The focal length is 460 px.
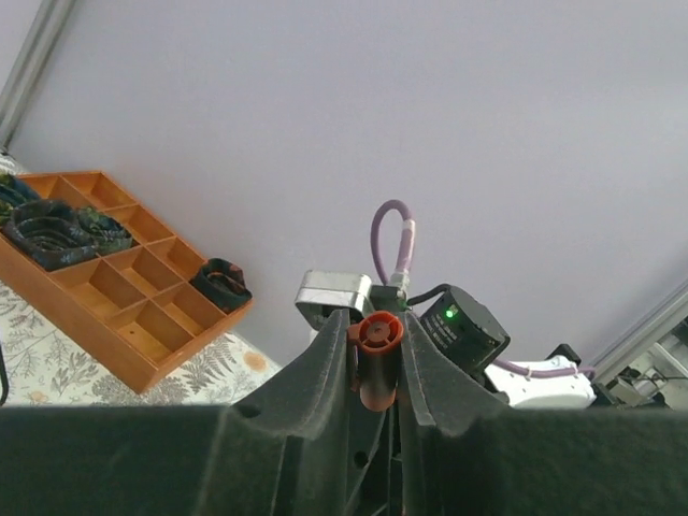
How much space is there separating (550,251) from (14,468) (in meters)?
0.768

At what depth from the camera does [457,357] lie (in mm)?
328

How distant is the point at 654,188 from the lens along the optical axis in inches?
25.92

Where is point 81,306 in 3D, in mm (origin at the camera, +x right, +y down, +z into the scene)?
(-307, 57, 566)

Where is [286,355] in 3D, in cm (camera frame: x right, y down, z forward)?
(-10.0, 17.2, 82.6)

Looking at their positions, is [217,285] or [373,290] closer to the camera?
[373,290]

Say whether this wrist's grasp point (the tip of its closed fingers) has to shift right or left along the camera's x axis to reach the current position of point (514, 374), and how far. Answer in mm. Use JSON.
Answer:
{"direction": "right", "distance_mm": 161}

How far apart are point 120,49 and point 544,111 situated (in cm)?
66.8

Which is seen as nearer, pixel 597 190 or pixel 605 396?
pixel 605 396

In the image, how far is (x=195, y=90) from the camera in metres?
0.761

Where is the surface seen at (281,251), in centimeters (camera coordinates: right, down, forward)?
(-10.6, -1.2, 80.6)

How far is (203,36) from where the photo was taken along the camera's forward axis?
735mm

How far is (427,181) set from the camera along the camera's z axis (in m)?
0.725

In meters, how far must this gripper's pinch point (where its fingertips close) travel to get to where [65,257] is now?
0.562

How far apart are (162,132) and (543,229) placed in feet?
2.096

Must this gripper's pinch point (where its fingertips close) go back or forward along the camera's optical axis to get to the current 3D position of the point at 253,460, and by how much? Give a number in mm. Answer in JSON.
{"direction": "back", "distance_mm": 108}

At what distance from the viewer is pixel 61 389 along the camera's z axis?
525 mm

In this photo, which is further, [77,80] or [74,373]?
[77,80]

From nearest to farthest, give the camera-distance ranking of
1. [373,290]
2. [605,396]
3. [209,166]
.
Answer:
[373,290] < [605,396] < [209,166]

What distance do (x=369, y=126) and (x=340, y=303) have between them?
1.707 ft

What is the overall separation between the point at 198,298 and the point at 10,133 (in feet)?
1.480

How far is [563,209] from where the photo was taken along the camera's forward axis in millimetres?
693

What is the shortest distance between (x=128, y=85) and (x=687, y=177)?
2.904 ft

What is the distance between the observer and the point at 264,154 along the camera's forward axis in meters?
0.767

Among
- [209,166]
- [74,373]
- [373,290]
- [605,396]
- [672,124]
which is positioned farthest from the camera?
[209,166]

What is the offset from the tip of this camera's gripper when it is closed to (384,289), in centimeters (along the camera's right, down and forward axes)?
(1.2, -0.2, 11.4)

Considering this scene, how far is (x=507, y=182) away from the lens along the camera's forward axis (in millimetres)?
700
